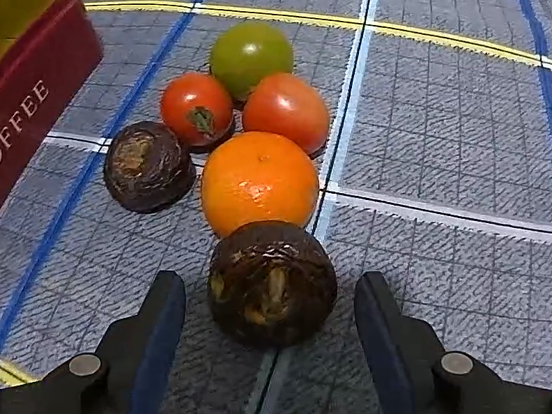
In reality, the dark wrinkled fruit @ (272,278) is 36 millimetres wide.
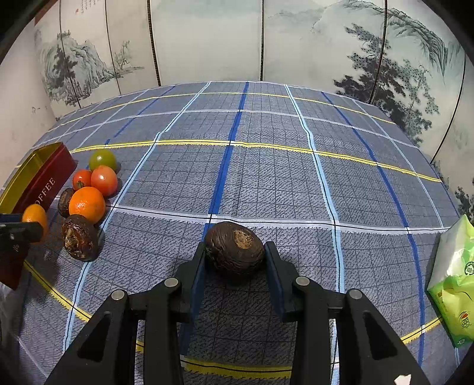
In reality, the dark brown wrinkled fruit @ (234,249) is 38 millimetres wide.
